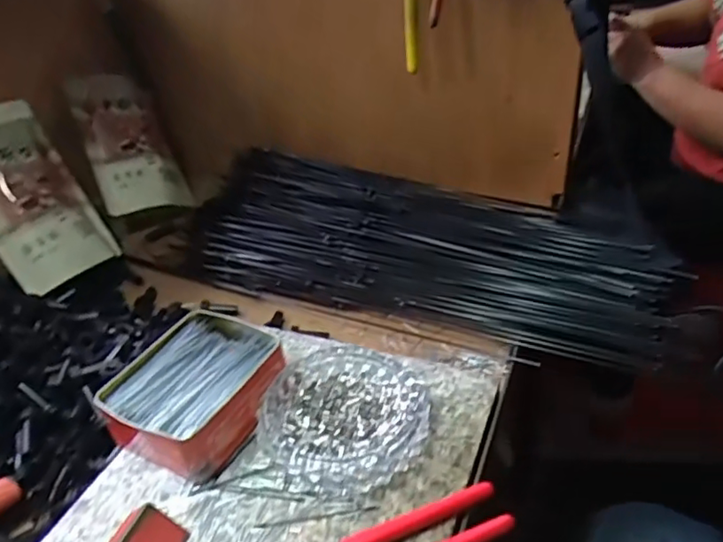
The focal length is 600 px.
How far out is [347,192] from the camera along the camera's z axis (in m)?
0.762

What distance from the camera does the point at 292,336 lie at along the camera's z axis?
0.565 meters

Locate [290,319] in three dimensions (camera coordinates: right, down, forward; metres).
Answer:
(-0.075, 0.051, 0.633)

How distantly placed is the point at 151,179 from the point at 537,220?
0.495 m

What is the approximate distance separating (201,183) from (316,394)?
48.5 centimetres

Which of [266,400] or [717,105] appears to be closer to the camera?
[266,400]

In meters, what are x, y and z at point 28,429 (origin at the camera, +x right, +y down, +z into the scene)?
(-0.263, 0.126, 0.477)

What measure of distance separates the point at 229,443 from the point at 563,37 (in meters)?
0.628

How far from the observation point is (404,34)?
0.688 m

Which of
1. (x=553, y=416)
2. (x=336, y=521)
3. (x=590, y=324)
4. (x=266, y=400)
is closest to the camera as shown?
(x=336, y=521)

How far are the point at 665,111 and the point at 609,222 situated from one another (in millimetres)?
442

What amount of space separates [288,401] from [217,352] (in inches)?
3.15

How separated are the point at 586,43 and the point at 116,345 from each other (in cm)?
54.9

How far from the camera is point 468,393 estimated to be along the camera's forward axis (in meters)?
0.488

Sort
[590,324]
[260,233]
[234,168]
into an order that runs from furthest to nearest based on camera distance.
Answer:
1. [234,168]
2. [260,233]
3. [590,324]

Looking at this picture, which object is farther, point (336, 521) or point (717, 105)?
point (717, 105)

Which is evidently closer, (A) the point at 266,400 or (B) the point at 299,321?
(A) the point at 266,400

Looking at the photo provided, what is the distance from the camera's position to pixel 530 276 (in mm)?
592

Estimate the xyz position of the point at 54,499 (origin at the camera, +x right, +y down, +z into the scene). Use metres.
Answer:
(-0.235, 0.175, 0.463)

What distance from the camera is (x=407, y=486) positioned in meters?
0.420

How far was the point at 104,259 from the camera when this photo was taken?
0.705m

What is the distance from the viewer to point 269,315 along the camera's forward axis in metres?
0.648

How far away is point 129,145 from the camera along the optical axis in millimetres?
810
